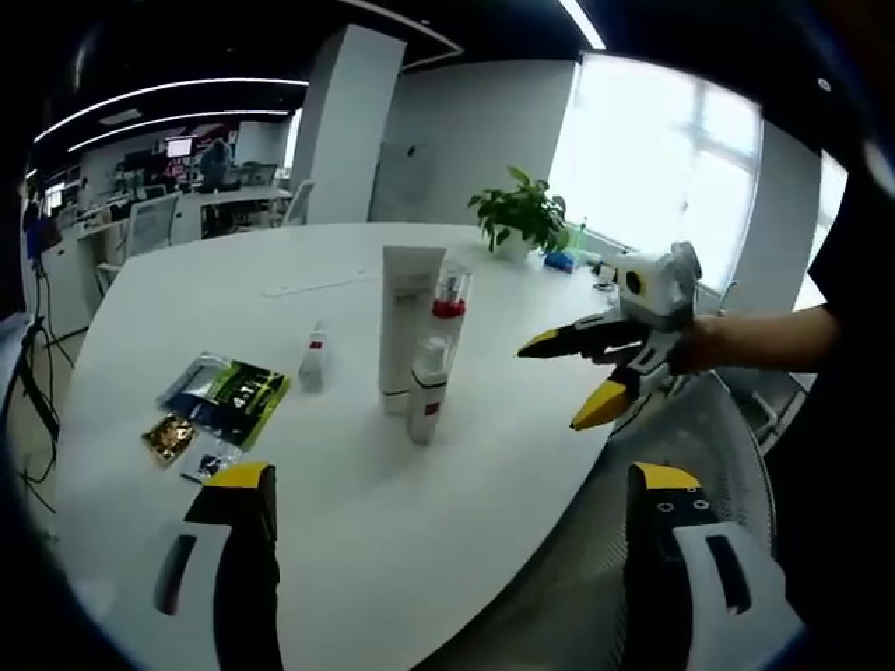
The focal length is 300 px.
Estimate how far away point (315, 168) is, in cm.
227.1
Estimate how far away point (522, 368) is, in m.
0.465
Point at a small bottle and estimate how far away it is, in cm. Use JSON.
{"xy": [430, 362], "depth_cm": 25.1}
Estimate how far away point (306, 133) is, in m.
2.204
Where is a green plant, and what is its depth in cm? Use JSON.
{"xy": [526, 210], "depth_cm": 95.7}
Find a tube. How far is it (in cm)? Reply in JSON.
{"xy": [411, 269], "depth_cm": 24.7}
